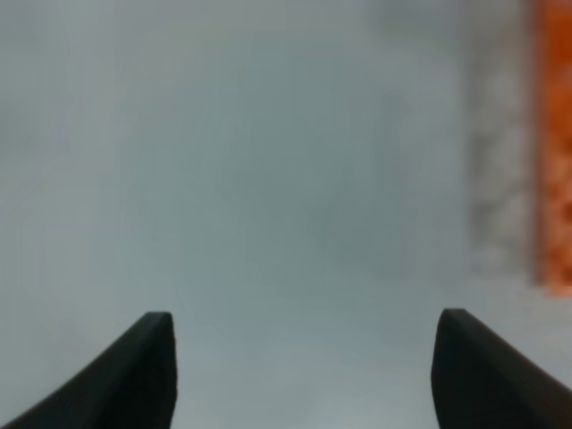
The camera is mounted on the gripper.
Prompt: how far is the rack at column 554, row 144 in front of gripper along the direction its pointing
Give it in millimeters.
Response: 182

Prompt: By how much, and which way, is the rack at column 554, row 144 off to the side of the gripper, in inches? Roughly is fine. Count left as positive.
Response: -5

